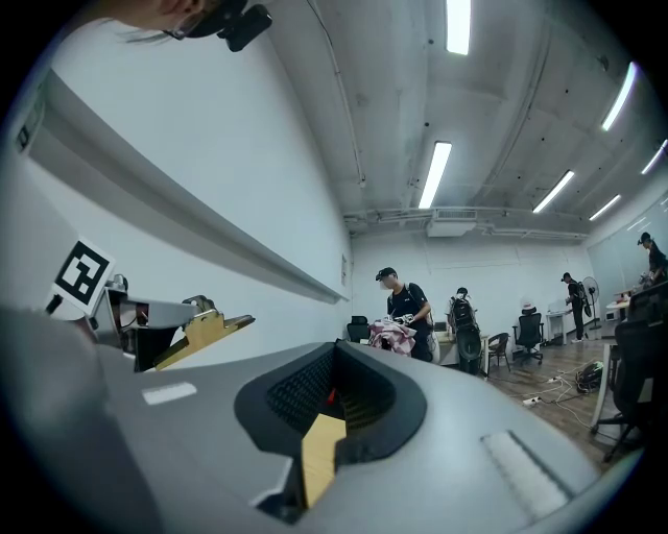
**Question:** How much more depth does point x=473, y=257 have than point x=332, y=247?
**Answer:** 0.51 metres behind.

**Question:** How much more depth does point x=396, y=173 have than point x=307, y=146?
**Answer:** 0.67 metres behind.

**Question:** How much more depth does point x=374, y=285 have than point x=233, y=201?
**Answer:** 2.41 metres behind.

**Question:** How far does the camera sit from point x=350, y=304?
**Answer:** Depth: 2.99 metres.

